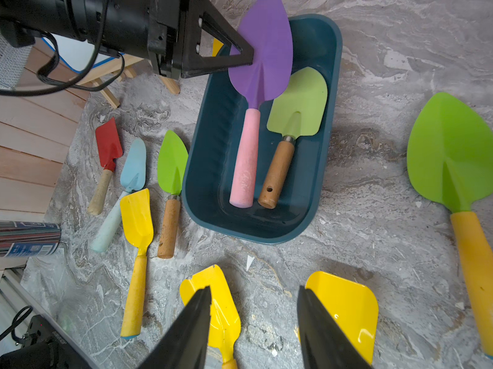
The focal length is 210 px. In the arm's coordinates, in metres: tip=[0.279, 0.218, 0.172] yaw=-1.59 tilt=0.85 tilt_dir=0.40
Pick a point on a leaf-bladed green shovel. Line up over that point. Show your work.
Leaf-bladed green shovel: pixel (172, 163)
Going straight down, the gripper lands at: (315, 269)
Error right in the picture ≈ -0.226 m
Error up in the picture ≈ 0.149 m
Picture right, in the arm's axes = (cos(yaw), sin(yaw)) = (cos(-1.59), sin(-1.59)) = (-0.019, -1.000)
Picture up, in the arm's axes = (-sin(yaw), cos(yaw)) = (1.000, -0.019)
Move = error right * picture right + error up * picture up = -0.226 * (-0.019, -1.000) + 0.149 * (1.000, -0.019) = (0.153, 0.223) m
Target = tip + move = (0.279, 0.218) + (0.153, 0.223) = (0.432, 0.441) m
Length of the move = sqrt(0.153^2 + 0.223^2) = 0.270 m
Lined up before moving (within 0.02 m)? 0.270 >= 0.02, so no
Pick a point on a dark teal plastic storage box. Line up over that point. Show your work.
Dark teal plastic storage box: pixel (303, 195)
Going straight down, the gripper lands at: (315, 269)
Error right in the picture ≈ -0.009 m
Error up in the picture ≈ 0.080 m
Picture right, in the arm's axes = (cos(yaw), sin(yaw)) = (cos(-1.59), sin(-1.59)) = (-0.019, -1.000)
Picture up, in the arm's axes = (-sin(yaw), cos(yaw)) = (1.000, -0.019)
Move = error right * picture right + error up * picture up = -0.009 * (-0.019, -1.000) + 0.080 * (1.000, -0.019) = (0.080, 0.007) m
Target = tip + move = (0.279, 0.218) + (0.080, 0.007) = (0.359, 0.225) m
Length of the move = sqrt(0.080^2 + 0.007^2) = 0.080 m
Lined up before moving (within 0.02 m)? 0.080 >= 0.02, so no
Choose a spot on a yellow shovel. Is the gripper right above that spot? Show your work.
Yellow shovel: pixel (135, 204)
Going straight down, the gripper lands at: (315, 269)
Error right in the picture ≈ -0.288 m
Error up in the picture ≈ 0.083 m
Picture right, in the arm's axes = (cos(yaw), sin(yaw)) = (cos(-1.59), sin(-1.59)) = (-0.019, -1.000)
Picture up, in the arm's axes = (-sin(yaw), cos(yaw)) = (1.000, -0.019)
Move = error right * picture right + error up * picture up = -0.288 * (-0.019, -1.000) + 0.083 * (1.000, -0.019) = (0.088, 0.286) m
Target = tip + move = (0.279, 0.218) + (0.088, 0.286) = (0.367, 0.504) m
Length of the move = sqrt(0.088^2 + 0.286^2) = 0.299 m
Lined up (within 0.02 m)? 0.299 >= 0.02, so no
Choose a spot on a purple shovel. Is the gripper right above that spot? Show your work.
Purple shovel: pixel (260, 81)
Going straight down, the gripper lands at: (315, 269)
Error right in the picture ≈ -0.035 m
Error up in the picture ≈ 0.189 m
Picture right, in the arm's axes = (cos(yaw), sin(yaw)) = (cos(-1.59), sin(-1.59)) = (-0.019, -1.000)
Picture up, in the arm's axes = (-sin(yaw), cos(yaw)) = (1.000, -0.019)
Move = error right * picture right + error up * picture up = -0.035 * (-0.019, -1.000) + 0.189 * (1.000, -0.019) = (0.190, 0.031) m
Target = tip + move = (0.279, 0.218) + (0.190, 0.031) = (0.469, 0.249) m
Length of the move = sqrt(0.190^2 + 0.031^2) = 0.193 m
Lined up (within 0.02 m)? 0.193 >= 0.02, so no
